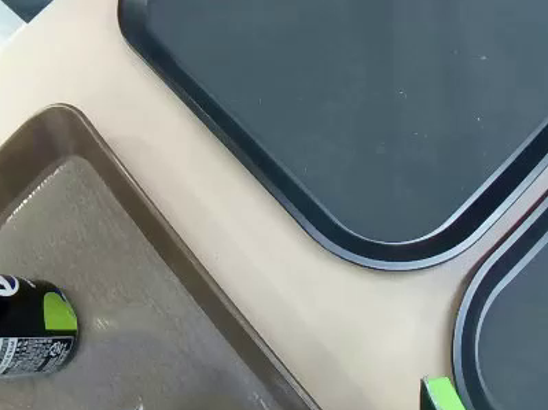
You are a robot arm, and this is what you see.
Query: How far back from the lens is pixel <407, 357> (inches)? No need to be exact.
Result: 9
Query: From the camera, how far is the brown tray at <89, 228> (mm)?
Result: 260
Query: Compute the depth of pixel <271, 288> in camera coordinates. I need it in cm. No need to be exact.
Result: 25
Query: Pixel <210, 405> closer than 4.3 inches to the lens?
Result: No
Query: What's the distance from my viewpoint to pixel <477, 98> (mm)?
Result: 251
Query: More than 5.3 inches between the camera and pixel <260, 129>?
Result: Yes
